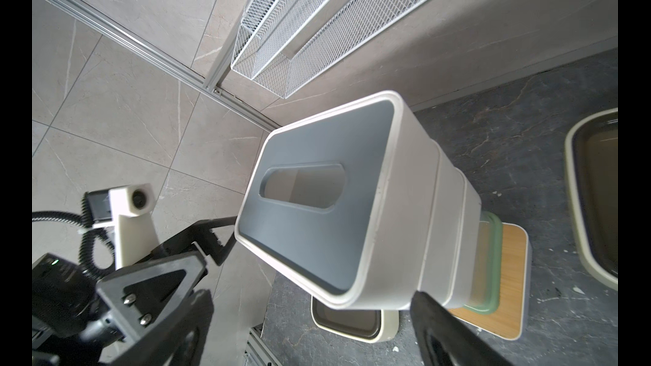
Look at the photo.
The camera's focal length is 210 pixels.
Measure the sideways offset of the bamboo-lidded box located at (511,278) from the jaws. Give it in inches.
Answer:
9.5 inches to the right, approximately.
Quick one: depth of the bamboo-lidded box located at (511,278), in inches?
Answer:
Around 10.0 inches.
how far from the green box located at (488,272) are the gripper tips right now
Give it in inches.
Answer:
The gap is 11.3 inches.
